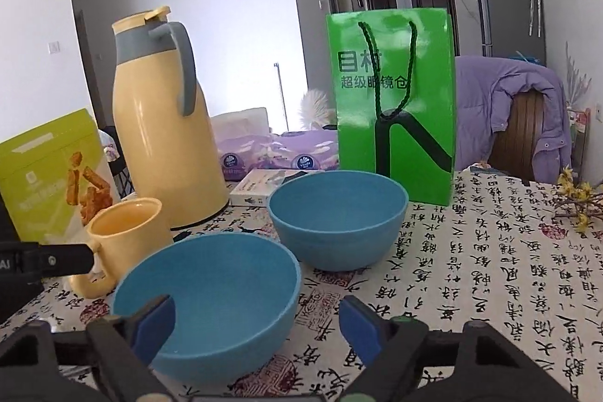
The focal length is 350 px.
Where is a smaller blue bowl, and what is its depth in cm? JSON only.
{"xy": [340, 220], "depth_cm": 41.5}
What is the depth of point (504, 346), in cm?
6.8
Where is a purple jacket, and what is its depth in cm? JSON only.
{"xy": [488, 83], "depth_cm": 83.8}
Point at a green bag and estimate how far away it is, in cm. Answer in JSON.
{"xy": [392, 58], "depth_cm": 39.5}
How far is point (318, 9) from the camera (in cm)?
267.5
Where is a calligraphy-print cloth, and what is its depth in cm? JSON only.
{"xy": [493, 258], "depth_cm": 32.3}
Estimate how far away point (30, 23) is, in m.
1.84
